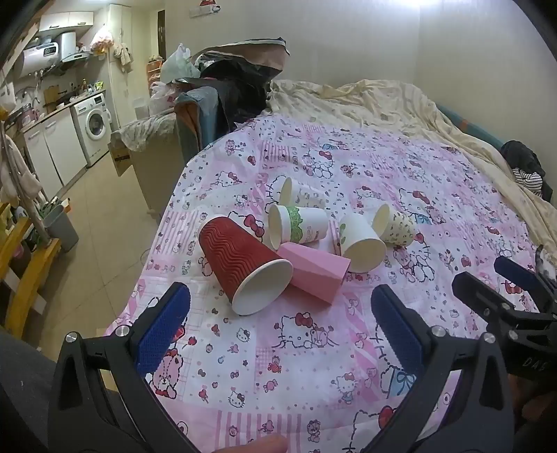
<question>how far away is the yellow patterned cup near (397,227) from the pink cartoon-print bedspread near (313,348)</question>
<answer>245 mm</answer>
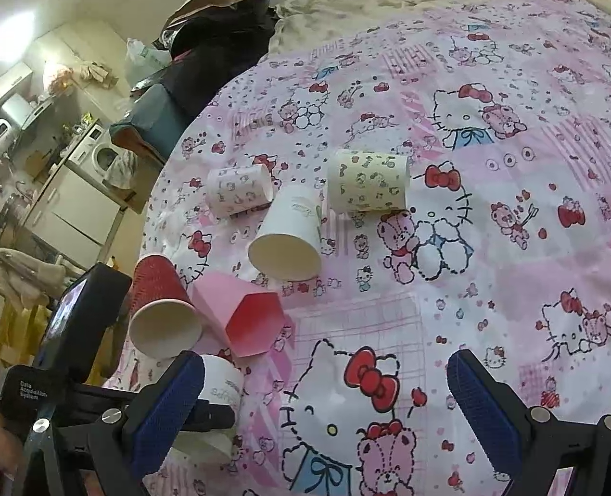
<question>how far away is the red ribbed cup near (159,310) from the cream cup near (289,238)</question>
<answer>162 mm</answer>
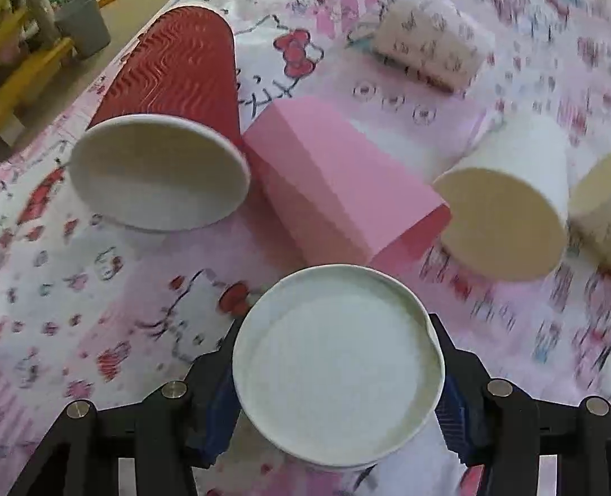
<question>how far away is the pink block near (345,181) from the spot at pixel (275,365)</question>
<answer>77 mm</answer>
